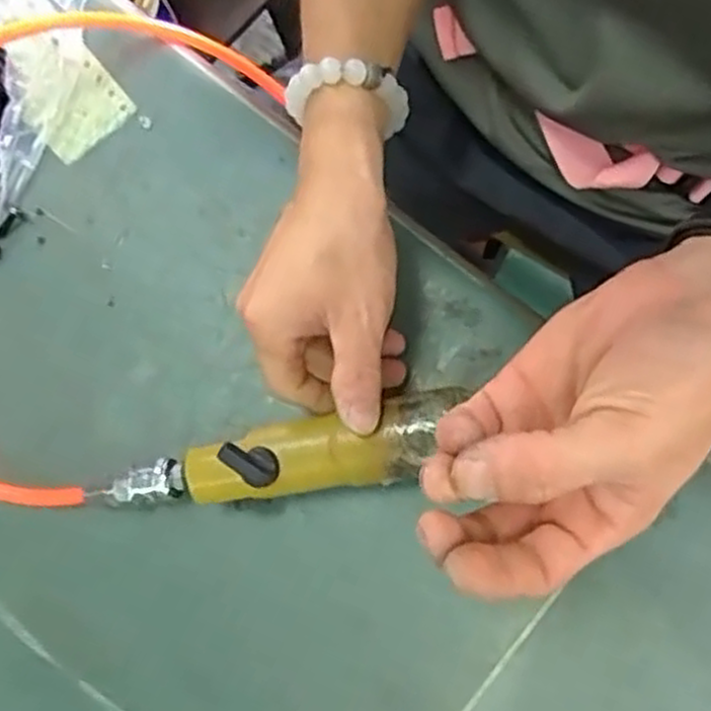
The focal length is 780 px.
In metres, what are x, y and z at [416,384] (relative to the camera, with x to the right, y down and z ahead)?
(0.035, 0.016, 0.430)

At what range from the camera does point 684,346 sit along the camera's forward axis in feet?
0.78

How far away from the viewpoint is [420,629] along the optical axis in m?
0.41

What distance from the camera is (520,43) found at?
0.44 m

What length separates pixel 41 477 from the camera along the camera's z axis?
45.8 centimetres

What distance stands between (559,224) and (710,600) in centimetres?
26.5

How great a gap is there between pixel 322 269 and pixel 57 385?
0.644ft

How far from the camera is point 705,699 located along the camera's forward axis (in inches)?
15.09

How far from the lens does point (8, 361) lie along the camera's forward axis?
0.48 metres

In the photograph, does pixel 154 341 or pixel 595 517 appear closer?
pixel 595 517

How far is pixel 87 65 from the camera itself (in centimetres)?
50.4

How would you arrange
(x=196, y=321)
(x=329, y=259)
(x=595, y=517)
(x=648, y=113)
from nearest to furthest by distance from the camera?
1. (x=595, y=517)
2. (x=329, y=259)
3. (x=648, y=113)
4. (x=196, y=321)

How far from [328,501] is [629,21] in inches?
11.32

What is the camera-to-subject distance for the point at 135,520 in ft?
1.50

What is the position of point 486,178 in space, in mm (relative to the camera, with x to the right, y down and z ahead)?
(93, -123, 539)

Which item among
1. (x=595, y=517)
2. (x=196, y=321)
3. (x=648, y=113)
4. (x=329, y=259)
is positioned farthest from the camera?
(x=196, y=321)

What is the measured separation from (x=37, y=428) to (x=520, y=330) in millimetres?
278

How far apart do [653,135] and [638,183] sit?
41 millimetres

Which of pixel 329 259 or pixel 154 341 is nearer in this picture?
pixel 329 259

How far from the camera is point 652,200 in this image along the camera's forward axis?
1.607ft

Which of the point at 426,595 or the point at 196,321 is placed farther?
the point at 196,321

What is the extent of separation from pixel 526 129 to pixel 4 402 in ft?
1.16

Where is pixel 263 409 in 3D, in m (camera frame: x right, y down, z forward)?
(-0.050, 0.031, 0.450)
